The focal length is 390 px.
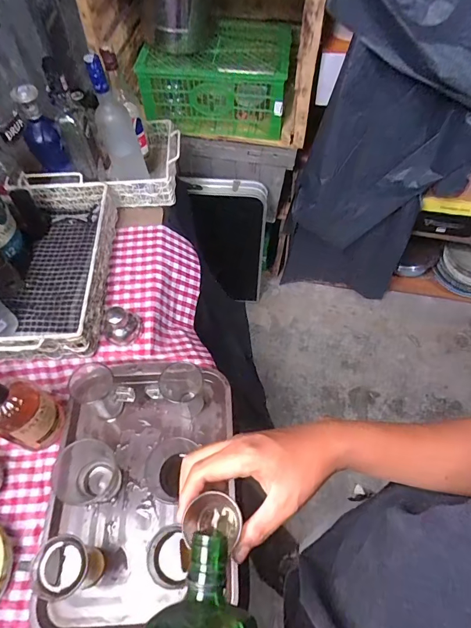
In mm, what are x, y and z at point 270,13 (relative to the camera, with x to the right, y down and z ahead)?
(96, -835, 1087)

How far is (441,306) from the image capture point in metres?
1.665

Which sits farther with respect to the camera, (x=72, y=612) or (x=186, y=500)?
(x=72, y=612)

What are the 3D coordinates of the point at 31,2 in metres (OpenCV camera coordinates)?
(-0.568, -0.865, 1.086)

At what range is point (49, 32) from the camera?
1.186m

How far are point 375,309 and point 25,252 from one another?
1.340 m

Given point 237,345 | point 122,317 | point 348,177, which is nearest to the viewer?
point 122,317

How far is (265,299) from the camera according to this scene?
1.648 m

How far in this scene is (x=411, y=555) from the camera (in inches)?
11.51

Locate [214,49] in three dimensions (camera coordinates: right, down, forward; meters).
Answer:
(-0.059, -0.736, 1.088)

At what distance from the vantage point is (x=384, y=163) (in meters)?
1.157

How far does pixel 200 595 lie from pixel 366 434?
19.3 centimetres

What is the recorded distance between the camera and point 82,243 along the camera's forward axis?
886mm

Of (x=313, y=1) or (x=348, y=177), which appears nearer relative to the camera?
(x=313, y=1)

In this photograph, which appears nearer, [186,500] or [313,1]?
[186,500]

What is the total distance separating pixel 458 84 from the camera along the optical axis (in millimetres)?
887

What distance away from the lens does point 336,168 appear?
3.983 feet

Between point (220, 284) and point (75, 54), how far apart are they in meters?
0.926

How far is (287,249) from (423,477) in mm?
1276

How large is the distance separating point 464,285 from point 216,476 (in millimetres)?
1632

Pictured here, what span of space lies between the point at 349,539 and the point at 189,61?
1132mm

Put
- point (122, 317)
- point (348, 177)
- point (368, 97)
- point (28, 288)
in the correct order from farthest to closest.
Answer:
point (348, 177), point (368, 97), point (28, 288), point (122, 317)

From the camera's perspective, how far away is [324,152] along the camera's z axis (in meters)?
1.181
